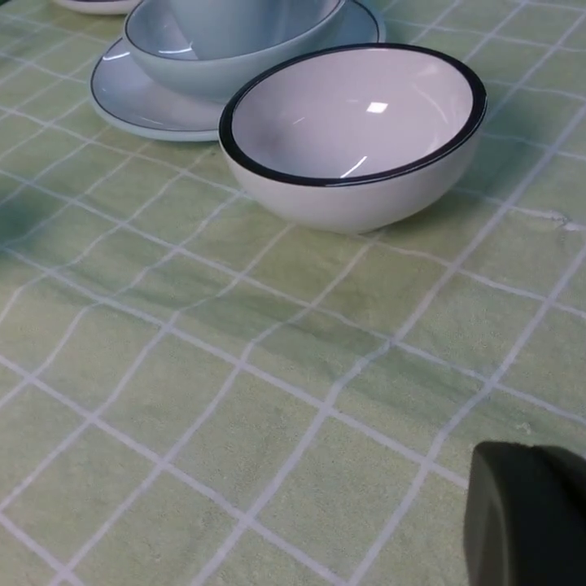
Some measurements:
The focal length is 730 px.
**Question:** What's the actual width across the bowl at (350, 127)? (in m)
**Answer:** About 0.110 m.

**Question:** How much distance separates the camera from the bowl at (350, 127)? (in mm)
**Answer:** It's about 352 mm away.

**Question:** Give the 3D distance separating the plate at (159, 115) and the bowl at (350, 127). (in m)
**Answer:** About 0.128 m, straight-line.

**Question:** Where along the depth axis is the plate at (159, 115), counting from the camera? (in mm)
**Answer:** Around 427 mm.

